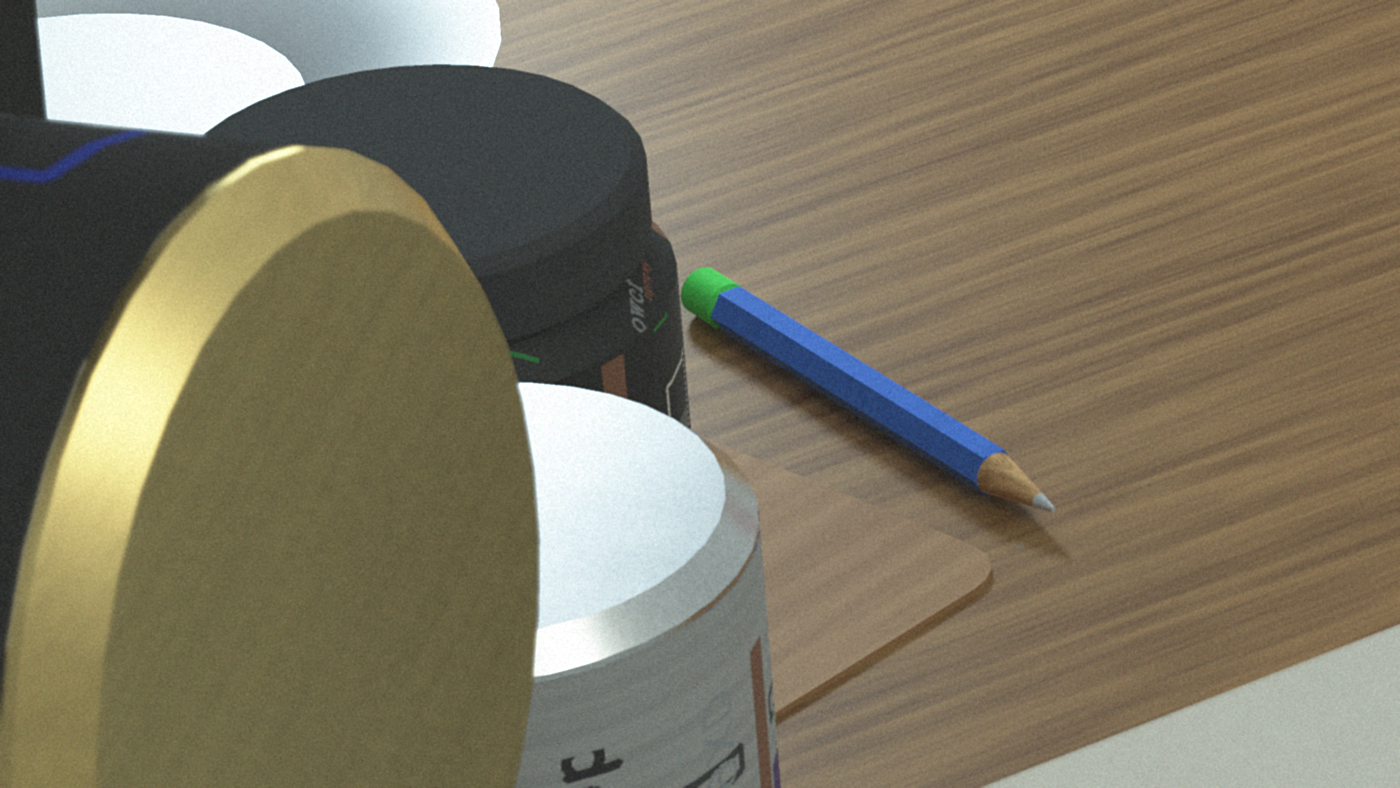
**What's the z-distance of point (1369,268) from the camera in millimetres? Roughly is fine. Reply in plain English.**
The depth is 1064 mm.

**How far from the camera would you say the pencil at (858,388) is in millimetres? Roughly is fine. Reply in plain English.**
That's 1025 mm.

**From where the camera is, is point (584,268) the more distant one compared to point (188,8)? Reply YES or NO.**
NO

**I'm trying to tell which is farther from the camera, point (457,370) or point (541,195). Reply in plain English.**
Point (541,195) sits farther back.

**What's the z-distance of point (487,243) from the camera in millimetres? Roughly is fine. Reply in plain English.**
Roughly 875 mm from the viewpoint.

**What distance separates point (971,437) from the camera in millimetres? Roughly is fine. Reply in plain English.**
Estimated at 1006 mm.

